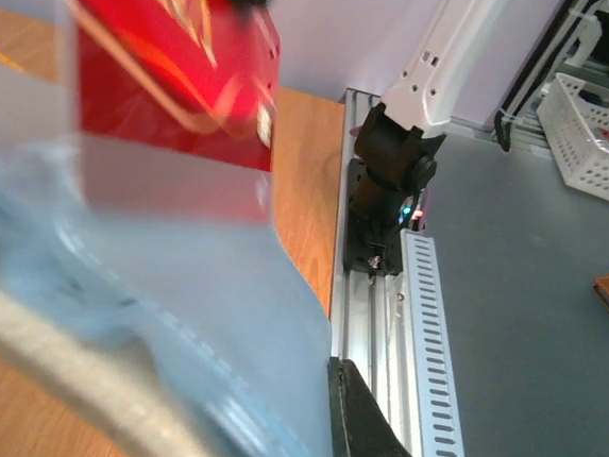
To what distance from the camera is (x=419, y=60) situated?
391 mm

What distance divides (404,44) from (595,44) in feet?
2.54

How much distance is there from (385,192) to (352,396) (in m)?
0.42

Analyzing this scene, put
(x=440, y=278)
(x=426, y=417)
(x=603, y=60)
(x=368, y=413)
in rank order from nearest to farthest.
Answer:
(x=368, y=413) → (x=426, y=417) → (x=440, y=278) → (x=603, y=60)

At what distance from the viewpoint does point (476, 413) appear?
386mm

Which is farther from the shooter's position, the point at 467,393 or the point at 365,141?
the point at 365,141

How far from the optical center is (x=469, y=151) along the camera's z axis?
2.313 ft

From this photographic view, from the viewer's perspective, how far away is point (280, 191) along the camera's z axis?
0.54 metres

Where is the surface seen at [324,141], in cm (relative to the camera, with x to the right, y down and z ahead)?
(3.1, -13.2, 63.6)

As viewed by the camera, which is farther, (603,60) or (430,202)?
(603,60)

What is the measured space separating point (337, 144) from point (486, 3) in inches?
12.56

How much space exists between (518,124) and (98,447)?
84.1 cm

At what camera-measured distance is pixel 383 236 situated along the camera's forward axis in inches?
19.68

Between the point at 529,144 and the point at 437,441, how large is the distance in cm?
62.0

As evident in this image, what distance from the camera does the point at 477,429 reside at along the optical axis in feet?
1.23

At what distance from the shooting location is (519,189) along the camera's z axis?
2.166 feet

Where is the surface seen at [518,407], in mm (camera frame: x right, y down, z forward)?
(211, 177, 400)

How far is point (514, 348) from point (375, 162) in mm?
256

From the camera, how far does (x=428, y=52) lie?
38.4 cm

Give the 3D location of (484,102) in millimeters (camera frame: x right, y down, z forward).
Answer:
(324, -227, 742)

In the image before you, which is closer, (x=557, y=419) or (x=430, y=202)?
(x=557, y=419)

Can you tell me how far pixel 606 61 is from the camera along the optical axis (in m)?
1.16

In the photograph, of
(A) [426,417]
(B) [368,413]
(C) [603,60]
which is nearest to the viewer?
(B) [368,413]
